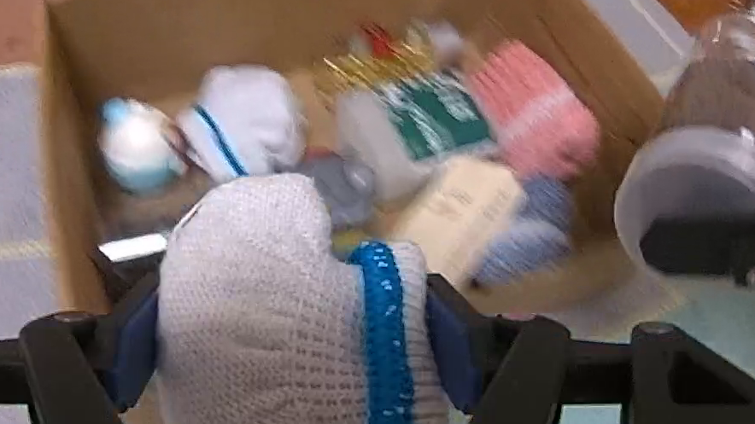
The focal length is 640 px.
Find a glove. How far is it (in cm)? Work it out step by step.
Position in the image: (287, 314)
Edges: (158, 315), (427, 320)
Size in the image = sqrt((427 - 158)**2 + (320 - 315)**2) = 269 px
Actual size ~ 5.5 cm
Distance from the camera = focal length * actual size / size in the image = 640 * 5.5 / 269 = 13.1 cm
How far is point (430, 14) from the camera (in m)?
0.421
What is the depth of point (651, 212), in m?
0.160
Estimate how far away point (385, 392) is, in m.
0.118
